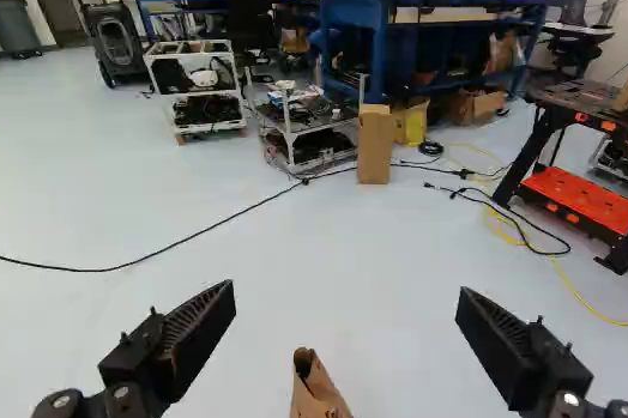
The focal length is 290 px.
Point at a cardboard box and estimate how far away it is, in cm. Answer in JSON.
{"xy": [375, 117], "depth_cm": 159.8}
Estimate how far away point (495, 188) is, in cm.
181.5
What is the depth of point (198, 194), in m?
1.709
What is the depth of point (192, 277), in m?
1.250
